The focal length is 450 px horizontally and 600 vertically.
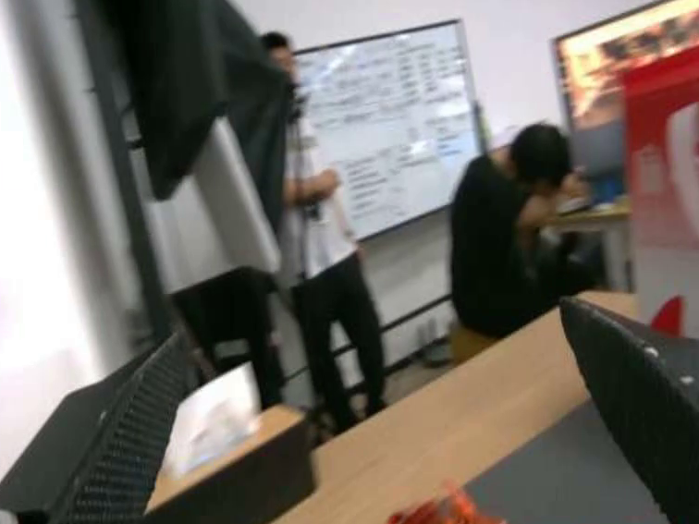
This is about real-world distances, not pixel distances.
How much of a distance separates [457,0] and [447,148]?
0.76 m

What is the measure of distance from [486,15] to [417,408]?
3.02m

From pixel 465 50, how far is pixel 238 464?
288.4 centimetres

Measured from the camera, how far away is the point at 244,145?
1245mm

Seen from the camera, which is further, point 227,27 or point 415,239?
point 415,239

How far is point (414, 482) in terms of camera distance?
0.49 m

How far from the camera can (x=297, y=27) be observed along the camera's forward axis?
2.61 metres

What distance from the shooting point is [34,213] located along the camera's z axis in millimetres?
513

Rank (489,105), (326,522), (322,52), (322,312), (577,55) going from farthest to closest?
(489,105), (322,52), (322,312), (577,55), (326,522)

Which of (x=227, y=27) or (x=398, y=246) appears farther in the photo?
(x=398, y=246)

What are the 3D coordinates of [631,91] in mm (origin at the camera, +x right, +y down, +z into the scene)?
(309, -139, 510)

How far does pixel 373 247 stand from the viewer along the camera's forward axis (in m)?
2.87

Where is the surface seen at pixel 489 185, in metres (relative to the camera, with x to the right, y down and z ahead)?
(0.516, -0.209, 1.701)

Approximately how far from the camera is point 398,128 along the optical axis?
277.7cm

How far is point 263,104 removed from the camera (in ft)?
4.33

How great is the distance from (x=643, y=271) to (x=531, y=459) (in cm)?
22.2

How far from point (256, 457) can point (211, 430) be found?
0.234ft

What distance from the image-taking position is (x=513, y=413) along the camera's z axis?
0.55 m

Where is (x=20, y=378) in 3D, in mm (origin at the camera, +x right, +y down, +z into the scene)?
(-378, 101, 497)

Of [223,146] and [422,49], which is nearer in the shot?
[223,146]

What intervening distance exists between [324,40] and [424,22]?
2.314 feet

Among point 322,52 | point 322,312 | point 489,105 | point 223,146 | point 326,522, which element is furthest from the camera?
point 489,105

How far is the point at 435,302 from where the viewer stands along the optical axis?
300.4cm
